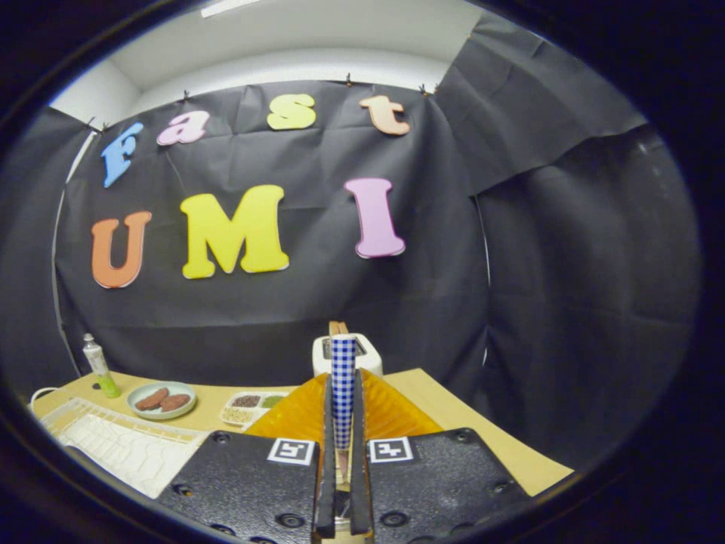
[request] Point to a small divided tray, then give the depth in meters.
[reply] (251, 408), 0.439 metres
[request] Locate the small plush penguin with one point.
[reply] I don't see any small plush penguin in this image.
